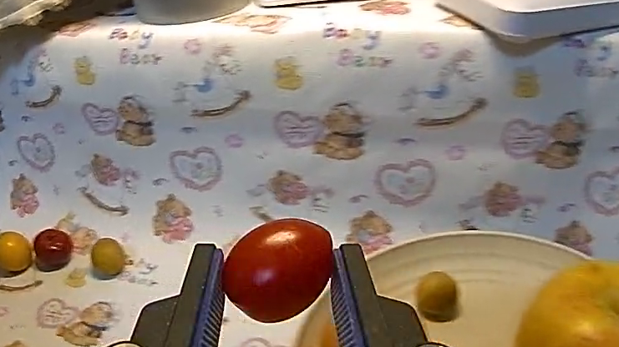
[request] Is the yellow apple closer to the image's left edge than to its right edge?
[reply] no
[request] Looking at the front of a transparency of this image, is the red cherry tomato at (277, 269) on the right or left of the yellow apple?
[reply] left
